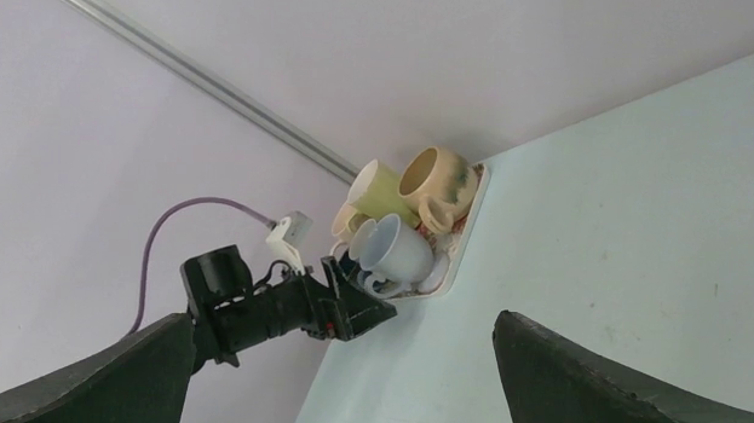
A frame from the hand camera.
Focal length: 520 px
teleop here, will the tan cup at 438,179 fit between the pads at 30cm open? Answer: yep
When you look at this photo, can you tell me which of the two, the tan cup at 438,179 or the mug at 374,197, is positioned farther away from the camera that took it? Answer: the mug
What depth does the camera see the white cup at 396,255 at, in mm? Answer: 672mm
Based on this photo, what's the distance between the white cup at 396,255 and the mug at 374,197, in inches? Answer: 6in
